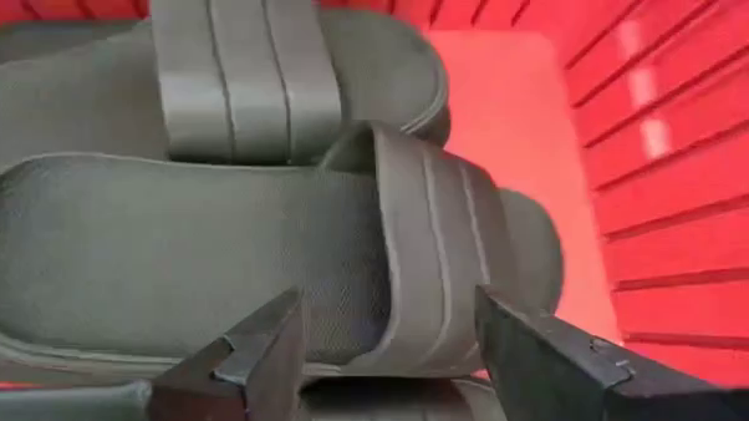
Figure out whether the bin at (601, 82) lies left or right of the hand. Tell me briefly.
For the bin, it's right.

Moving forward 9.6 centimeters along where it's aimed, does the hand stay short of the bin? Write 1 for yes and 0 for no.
1

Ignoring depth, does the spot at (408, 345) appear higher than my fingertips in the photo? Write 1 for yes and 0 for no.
0.

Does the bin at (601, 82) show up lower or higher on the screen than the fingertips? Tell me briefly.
In the photo, the bin at (601, 82) appears higher than the fingertips.

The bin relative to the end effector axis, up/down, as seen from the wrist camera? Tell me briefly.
5.6 centimeters up in the wrist view.

